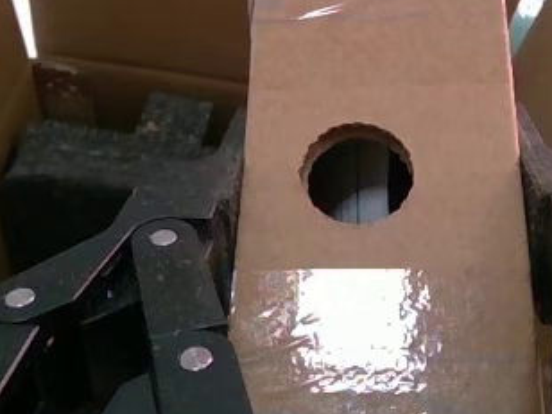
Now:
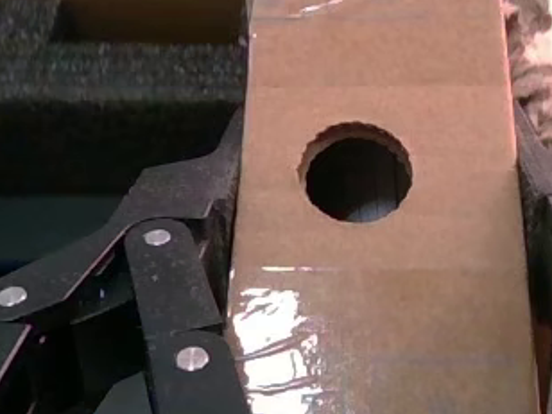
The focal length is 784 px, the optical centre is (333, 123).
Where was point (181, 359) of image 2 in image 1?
on the gripper
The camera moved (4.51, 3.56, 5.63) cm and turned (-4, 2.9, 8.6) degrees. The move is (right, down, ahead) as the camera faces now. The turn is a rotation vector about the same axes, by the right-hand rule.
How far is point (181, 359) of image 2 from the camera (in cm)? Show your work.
Match in image 1: it moves with the camera, so can't triangulate
Depth ≈ 9.1 cm
